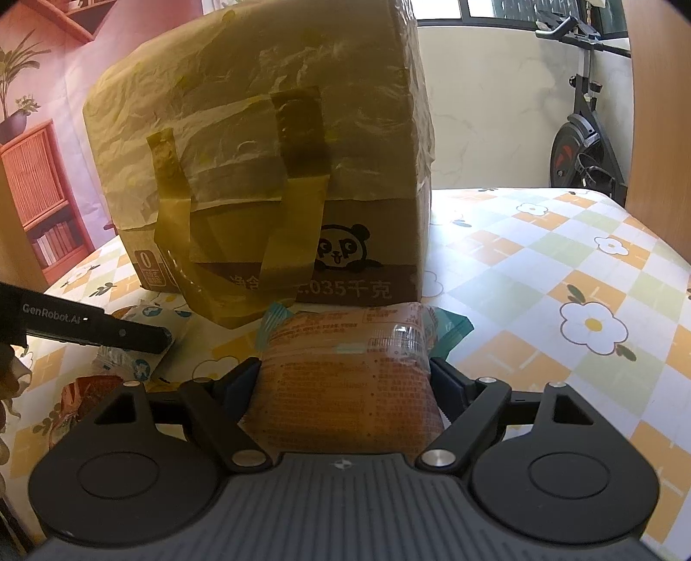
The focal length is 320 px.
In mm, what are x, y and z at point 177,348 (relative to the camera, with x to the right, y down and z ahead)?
(-127, 48, 223)

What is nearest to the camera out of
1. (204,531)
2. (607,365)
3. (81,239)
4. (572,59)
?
(204,531)

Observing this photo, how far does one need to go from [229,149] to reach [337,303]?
13.1 centimetres

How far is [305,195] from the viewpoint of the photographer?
178 millimetres

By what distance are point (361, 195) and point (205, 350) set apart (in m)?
0.15

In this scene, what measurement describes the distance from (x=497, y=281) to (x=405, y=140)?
0.14 metres

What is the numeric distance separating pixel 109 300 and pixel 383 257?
0.32 m

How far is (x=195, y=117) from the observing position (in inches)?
6.83

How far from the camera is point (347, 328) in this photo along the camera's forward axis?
0.13 metres

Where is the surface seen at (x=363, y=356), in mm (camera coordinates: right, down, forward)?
(8, 25, 114)

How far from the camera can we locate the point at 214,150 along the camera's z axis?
0.607 feet

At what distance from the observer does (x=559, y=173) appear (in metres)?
1.17

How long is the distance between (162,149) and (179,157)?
0.73 inches

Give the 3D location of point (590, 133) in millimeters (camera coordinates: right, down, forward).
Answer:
(934, -573, 835)

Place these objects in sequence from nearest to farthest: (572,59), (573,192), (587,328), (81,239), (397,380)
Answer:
(397,380), (587,328), (573,192), (81,239), (572,59)

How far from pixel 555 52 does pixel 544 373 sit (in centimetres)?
176.3

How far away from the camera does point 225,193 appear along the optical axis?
0.20m

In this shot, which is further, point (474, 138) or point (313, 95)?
point (474, 138)

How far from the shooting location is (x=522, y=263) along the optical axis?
0.24 metres

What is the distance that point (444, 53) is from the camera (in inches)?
47.48

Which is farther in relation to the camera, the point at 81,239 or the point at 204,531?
the point at 81,239

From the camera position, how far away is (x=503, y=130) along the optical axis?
134.4cm
